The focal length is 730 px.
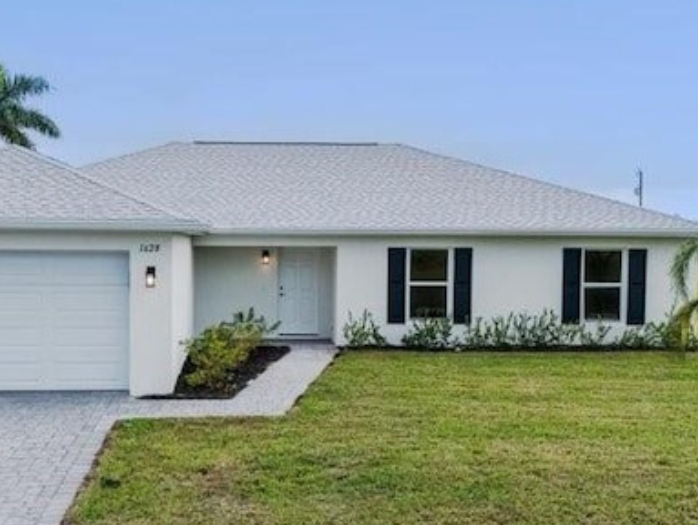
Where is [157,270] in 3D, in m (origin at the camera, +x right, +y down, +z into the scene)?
(-2.95, 0.13, 11.01)

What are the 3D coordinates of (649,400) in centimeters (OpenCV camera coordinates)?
(431, 200, 1107)

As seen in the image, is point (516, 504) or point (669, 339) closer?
point (516, 504)

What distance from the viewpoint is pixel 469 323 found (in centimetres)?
1644

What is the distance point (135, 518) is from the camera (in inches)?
228

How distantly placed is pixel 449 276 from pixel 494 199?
103 inches

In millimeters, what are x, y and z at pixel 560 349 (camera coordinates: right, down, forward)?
(4554, 1900, 16462)

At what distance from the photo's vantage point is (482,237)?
53.5 feet

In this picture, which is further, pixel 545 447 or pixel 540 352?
pixel 540 352

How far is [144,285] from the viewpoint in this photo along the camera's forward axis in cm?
1094

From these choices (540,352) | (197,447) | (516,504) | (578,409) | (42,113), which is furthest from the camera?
(42,113)

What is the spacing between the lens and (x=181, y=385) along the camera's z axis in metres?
11.6

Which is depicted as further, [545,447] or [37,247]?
[37,247]

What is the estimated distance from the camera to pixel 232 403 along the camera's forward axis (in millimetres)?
10381

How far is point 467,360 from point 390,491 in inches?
332

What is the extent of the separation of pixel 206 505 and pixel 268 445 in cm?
195

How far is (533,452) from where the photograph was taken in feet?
26.0

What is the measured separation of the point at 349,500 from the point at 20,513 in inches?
112

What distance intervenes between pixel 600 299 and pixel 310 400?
8912 mm

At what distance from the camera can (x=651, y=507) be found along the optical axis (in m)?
6.33

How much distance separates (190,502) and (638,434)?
5.43 m

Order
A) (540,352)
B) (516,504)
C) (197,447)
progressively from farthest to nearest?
1. (540,352)
2. (197,447)
3. (516,504)

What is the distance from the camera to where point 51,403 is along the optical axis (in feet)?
33.3
